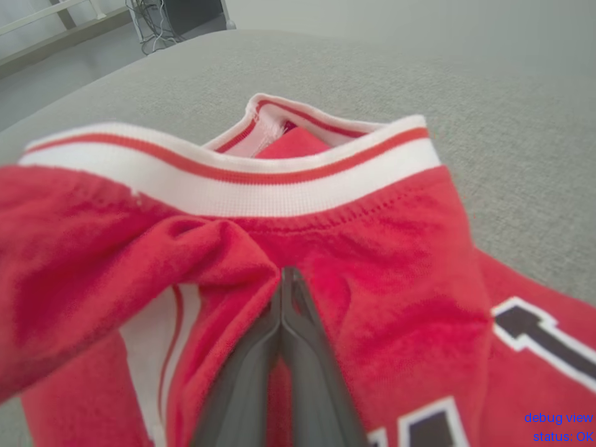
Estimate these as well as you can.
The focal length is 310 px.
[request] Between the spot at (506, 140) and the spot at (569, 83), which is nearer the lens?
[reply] spot at (506, 140)
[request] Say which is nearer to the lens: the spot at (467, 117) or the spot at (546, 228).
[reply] spot at (546, 228)
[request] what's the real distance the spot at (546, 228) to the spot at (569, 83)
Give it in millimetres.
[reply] 143
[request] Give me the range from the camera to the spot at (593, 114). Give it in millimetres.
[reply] 188
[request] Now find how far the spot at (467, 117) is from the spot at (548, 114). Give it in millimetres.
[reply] 48
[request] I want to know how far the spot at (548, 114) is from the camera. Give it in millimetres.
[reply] 192
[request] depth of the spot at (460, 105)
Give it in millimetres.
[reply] 197
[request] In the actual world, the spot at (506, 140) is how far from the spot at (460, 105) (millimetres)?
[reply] 35
